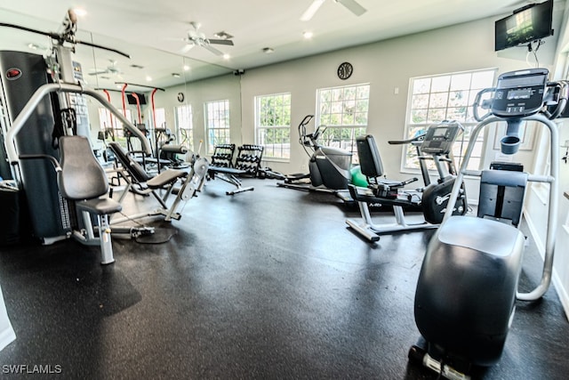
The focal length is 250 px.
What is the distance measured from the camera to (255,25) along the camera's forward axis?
14.4ft

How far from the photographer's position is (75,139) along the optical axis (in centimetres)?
237

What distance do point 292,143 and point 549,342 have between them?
5.98 metres

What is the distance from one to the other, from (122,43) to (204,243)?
4.98m

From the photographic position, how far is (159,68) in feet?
22.2

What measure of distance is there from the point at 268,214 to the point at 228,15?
127 inches

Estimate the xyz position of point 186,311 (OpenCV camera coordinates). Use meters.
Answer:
(-0.68, 0.84, 1.75)

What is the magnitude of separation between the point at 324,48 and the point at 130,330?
599 cm

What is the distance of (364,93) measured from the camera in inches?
219

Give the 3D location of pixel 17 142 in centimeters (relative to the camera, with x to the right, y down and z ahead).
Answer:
(-266, -47, 253)

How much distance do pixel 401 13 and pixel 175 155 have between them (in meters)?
5.86

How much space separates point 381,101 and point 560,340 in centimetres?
466

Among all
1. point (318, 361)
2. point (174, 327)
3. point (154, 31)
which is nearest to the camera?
point (318, 361)

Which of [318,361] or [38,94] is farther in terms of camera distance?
[38,94]

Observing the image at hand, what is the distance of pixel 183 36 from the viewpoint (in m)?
4.94

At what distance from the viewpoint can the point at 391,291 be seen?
6.52ft

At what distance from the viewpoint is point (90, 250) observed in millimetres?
2650

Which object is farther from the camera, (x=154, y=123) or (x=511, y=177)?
(x=154, y=123)

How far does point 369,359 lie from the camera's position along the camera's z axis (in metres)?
1.38

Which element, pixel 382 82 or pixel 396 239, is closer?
pixel 396 239

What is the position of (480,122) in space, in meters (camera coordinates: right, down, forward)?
(1.40, -0.48, 1.82)

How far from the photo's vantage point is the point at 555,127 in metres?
1.54

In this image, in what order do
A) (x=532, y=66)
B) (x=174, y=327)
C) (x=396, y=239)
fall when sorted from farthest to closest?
(x=532, y=66)
(x=396, y=239)
(x=174, y=327)
